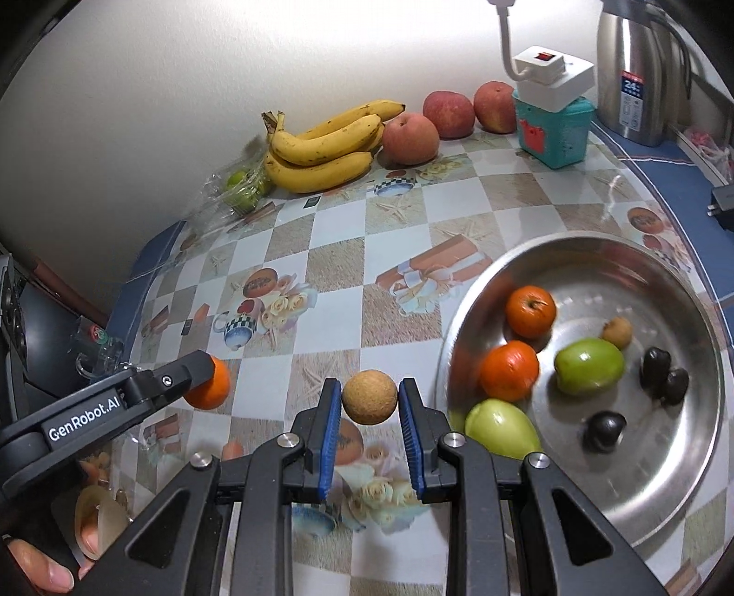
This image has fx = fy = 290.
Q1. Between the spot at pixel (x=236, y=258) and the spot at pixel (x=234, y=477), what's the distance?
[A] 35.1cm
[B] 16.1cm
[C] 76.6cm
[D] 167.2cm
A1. [A]

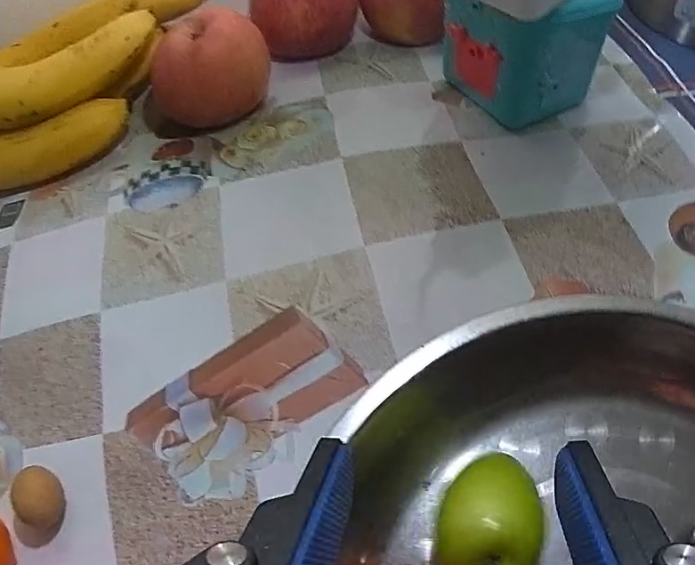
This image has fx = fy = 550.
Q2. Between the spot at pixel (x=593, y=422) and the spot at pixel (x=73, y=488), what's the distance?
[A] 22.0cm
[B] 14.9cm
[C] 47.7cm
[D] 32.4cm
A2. [A]

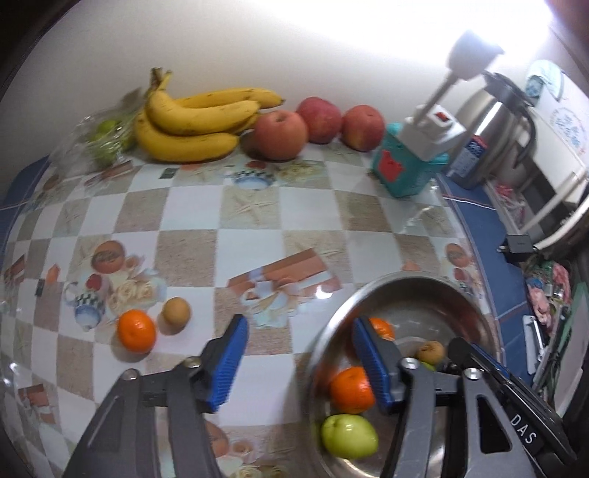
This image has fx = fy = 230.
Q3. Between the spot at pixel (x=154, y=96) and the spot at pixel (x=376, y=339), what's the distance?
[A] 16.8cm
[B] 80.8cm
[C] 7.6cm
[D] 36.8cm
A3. [D]

